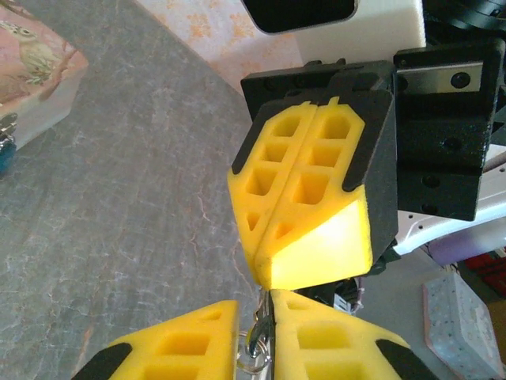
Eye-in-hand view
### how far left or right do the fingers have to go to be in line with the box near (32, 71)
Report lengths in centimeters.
left by 21.2

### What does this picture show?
Yellow gripper fingers with black mounts are seen close up above a grey surface, with a small shiny metal item near the tips and other objects around the edges.

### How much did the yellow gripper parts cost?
Can't tell from the photo

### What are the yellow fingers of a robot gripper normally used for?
Gripping and holding objects

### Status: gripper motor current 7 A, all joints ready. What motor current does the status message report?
The reported gripper motor current is 7 A.

